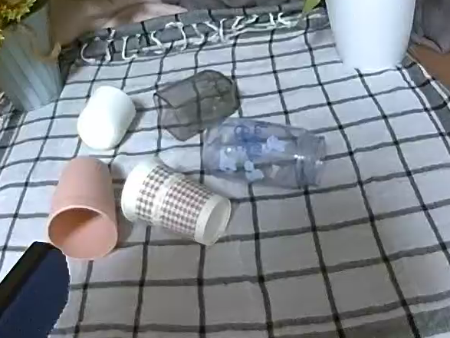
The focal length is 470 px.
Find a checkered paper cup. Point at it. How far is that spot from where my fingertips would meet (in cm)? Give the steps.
Where the fingertips would meet: at (265, 239), depth ≈ 12.9 cm
Checkered paper cup: at (159, 197), depth ≈ 44.6 cm
Ahead = object depth - fingertip depth = 44.6 - 12.9 = 31.7 cm
Right of the fingertips ≈ -10.1 cm
Down from the fingertips ≈ 4.9 cm
Distance = √(ahead² + right² + down²) = √(31.7² + (-10.1)² + 4.9²) = 33.6 cm
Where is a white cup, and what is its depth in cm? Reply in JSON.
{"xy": [107, 113], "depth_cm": 58.9}
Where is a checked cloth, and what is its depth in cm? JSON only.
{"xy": [320, 311], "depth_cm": 38.1}
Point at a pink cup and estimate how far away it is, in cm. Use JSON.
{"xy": [82, 207], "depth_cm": 42.9}
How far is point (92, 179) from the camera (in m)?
0.479
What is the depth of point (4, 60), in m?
0.653
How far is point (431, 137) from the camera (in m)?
0.546
